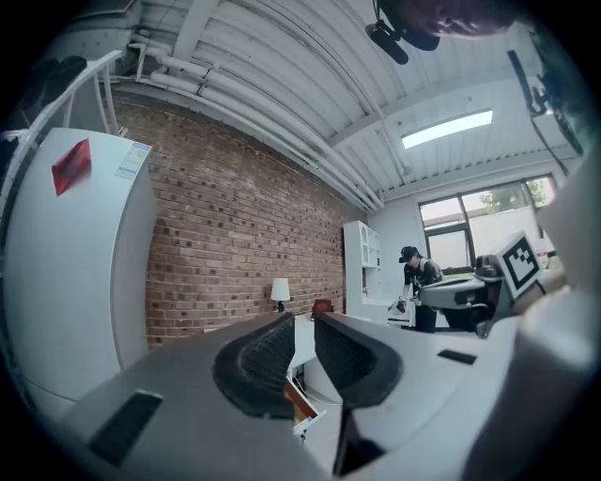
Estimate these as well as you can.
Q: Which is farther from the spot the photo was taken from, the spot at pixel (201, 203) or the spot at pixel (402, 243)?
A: spot at pixel (402, 243)
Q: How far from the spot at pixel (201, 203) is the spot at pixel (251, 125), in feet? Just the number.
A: 2.9
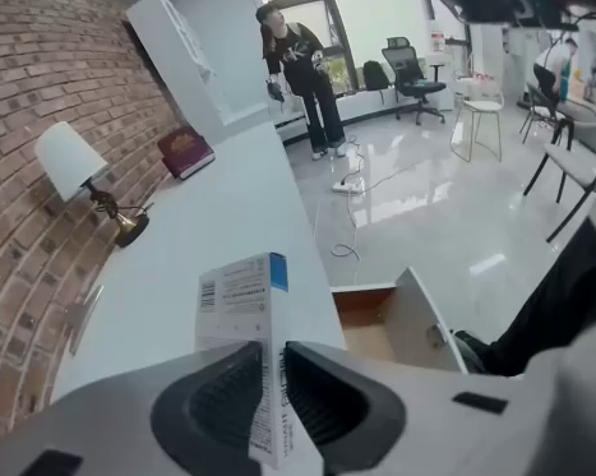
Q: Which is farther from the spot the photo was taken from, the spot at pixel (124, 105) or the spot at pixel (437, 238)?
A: spot at pixel (437, 238)
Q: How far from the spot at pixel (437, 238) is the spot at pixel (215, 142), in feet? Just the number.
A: 5.5
